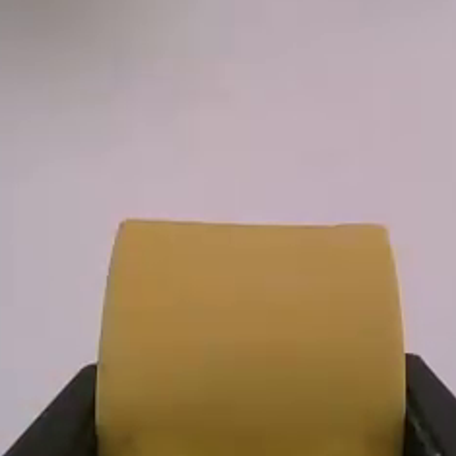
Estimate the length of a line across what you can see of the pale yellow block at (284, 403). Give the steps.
Actual size ≈ 3.2 cm
Edges: (97, 403), (404, 403)
Size in pixels = 404 - 97 = 307 px
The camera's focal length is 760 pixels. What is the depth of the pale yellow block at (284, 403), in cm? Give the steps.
Distance = focal length × actual size / size in pixels = 760 × 3.2 / 307 = 7.9 cm
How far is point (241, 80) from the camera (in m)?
0.176
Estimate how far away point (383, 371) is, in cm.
7.8
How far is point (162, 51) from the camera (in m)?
0.165
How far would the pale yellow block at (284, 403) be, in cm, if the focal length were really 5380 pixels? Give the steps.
Distance = focal length × actual size / size in pixels = 5380 × 3.2 / 307 = 56.1 cm
